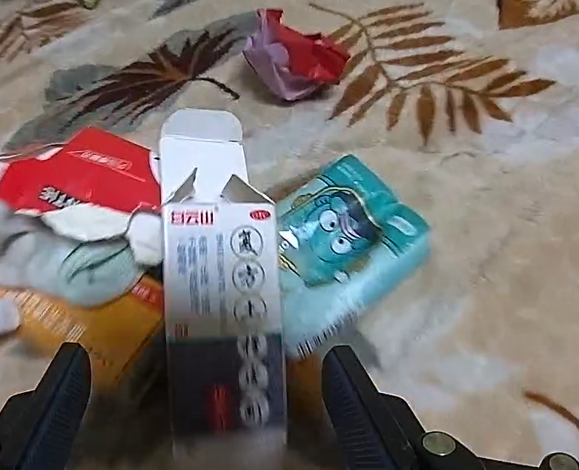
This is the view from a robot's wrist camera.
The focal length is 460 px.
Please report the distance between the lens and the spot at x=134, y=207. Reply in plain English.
About 156 millimetres.
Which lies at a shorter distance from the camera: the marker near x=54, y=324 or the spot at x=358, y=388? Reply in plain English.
This photo doesn't show any marker.
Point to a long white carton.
x=220, y=311
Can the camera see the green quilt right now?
No.
